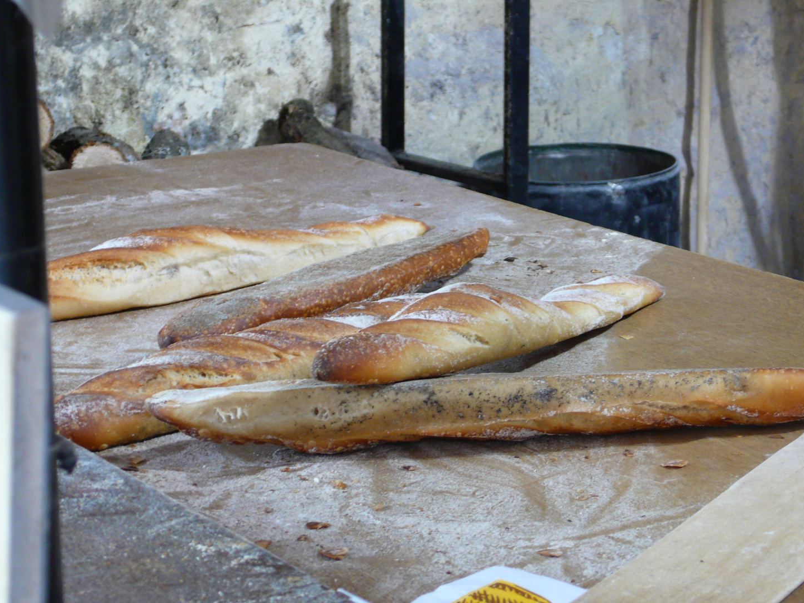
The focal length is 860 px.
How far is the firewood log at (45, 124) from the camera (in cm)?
318.6
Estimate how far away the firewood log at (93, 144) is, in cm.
330.5
